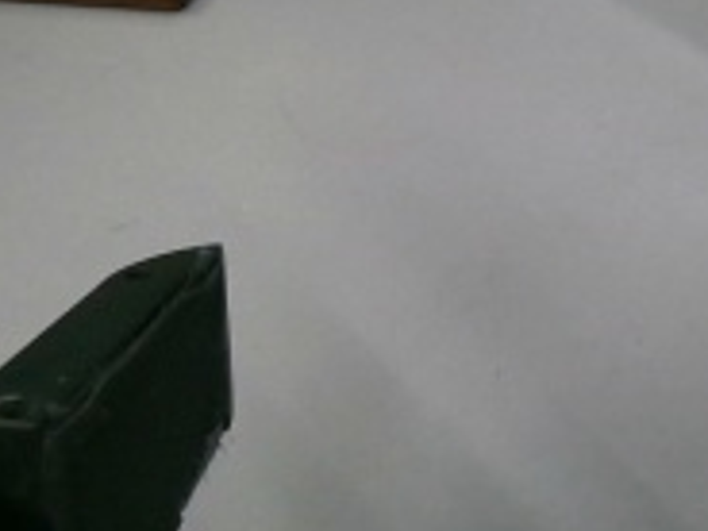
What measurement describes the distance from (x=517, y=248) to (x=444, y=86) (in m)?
0.05

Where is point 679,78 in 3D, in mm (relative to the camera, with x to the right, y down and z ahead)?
(71, -41, 173)

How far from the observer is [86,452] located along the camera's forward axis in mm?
67

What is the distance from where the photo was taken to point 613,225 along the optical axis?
15.3cm

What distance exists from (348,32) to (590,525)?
12.3cm

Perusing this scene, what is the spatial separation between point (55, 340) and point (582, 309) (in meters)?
0.09

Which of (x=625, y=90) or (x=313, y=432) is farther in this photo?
(x=625, y=90)

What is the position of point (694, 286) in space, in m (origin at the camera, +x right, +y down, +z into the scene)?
(0.061, 0.004, 0.143)

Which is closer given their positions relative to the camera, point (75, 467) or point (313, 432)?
point (75, 467)

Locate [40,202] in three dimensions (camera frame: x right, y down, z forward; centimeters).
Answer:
(-6.1, -1.3, 17.4)

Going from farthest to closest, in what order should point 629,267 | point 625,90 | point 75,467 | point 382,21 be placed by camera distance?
point 382,21
point 625,90
point 629,267
point 75,467

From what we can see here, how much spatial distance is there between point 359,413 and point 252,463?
0.060 feet

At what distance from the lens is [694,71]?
174 mm

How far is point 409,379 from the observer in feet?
0.46

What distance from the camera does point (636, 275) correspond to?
146mm

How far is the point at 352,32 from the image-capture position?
19.4 centimetres

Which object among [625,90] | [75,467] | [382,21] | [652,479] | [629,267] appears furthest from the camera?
[382,21]

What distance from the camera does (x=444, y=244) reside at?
0.16 metres

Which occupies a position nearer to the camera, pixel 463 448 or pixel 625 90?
pixel 463 448

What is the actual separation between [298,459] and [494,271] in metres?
0.05

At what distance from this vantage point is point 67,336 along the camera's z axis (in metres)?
0.08

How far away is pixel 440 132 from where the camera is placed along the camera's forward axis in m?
0.17
